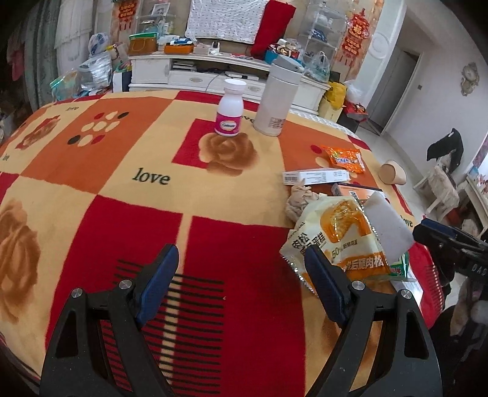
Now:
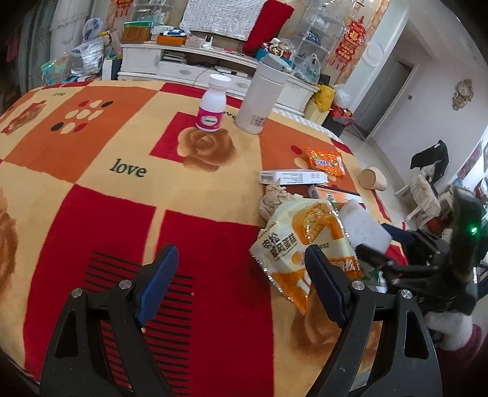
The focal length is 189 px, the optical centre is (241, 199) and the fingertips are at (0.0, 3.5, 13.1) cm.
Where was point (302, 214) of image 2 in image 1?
[329, 212]
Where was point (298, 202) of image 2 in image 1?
[324, 200]
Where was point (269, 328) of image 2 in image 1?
[300, 328]
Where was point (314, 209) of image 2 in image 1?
[340, 207]
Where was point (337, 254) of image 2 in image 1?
[366, 251]
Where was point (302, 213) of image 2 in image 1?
[329, 212]
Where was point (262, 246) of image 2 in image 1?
[292, 247]
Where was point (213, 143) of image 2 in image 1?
[234, 148]
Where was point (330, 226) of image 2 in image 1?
[357, 222]
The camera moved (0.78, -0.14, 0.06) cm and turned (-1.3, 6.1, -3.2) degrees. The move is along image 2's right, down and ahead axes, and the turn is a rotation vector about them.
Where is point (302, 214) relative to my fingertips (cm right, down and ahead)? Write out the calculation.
Match in image 1: (329, 212)
Lens distortion: small
With the camera's turn undone = (329, 212) rotated by (1.3, -6.1, 3.2) degrees = (305, 211)
Disparity in x = 305 - 302 = 3 px, too small to triangulate
Depth by eye ≈ 18.9 cm
Right of the camera ≈ 6.3 cm
Down from the camera ≈ 1.5 cm
Offset = (right, down, depth) - fingertips = (6.3, 1.5, 18.9) - (0.0, 3.5, 13.1) = (6.3, -2.0, 5.8) cm
Between the fingers? no
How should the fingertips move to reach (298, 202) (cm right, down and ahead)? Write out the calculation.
Match in image 1: (324, 200)
Lens distortion: small
With the camera's turn undone = (324, 200) rotated by (1.3, -6.1, 3.2) degrees = (301, 200)
Disparity in x = 301 - 298 = 3 px, too small to triangulate
Depth by eye ≈ 19.6 cm
Right of the camera ≈ 6.1 cm
Down from the camera ≈ 0.2 cm
Offset = (right, down, depth) - fingertips = (6.1, 0.2, 19.6) - (0.0, 3.5, 13.1) = (6.1, -3.3, 6.5) cm
Between the fingers? no
